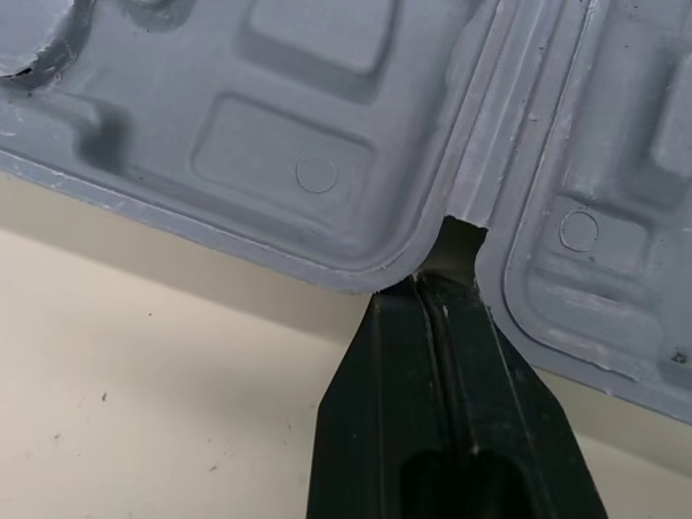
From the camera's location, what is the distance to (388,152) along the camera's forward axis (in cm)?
9.6

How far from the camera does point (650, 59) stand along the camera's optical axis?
0.095 m

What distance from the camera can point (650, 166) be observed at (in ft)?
0.304

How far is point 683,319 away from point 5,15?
13.2 centimetres

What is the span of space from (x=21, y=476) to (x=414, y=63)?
0.350 ft

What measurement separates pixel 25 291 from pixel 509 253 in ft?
0.295

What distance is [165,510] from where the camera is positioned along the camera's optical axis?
99 millimetres

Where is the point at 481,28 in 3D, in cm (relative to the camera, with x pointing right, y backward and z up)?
(2.5, -9.1, 4.2)

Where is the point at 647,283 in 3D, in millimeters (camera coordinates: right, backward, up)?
(56, -92, -5)

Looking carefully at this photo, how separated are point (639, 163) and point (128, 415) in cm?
10.7

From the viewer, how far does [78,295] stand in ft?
0.332

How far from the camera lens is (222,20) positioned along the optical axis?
0.098 m

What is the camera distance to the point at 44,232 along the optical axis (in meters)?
0.101

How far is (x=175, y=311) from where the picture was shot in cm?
10.1

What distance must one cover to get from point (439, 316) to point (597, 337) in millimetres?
32

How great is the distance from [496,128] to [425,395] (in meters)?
0.049

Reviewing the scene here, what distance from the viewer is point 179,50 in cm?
9.7

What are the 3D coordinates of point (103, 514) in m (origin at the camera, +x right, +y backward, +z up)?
(-0.045, -0.099, -0.047)
